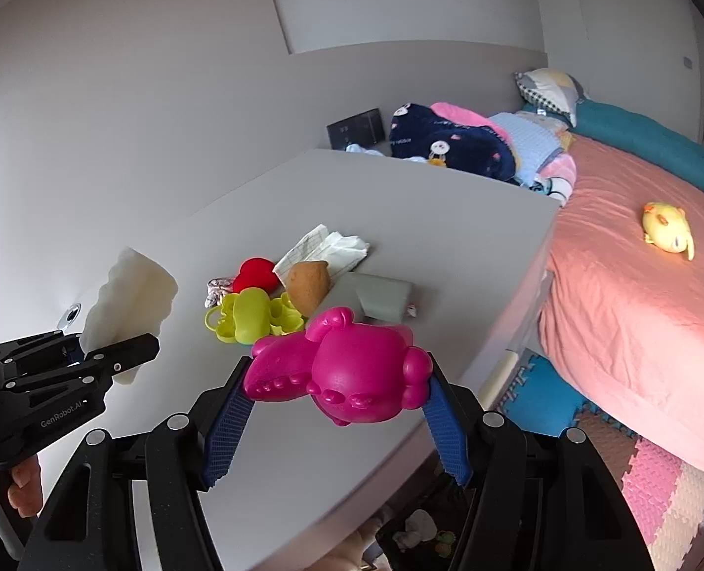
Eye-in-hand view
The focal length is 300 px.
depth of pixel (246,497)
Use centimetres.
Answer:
14.6 cm
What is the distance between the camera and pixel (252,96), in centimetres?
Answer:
45.9 cm
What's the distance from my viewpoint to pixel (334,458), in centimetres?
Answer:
16.1 cm
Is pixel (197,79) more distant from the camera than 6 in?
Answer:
Yes
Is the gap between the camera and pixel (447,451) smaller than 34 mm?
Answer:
No
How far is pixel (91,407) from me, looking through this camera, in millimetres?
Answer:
90 mm
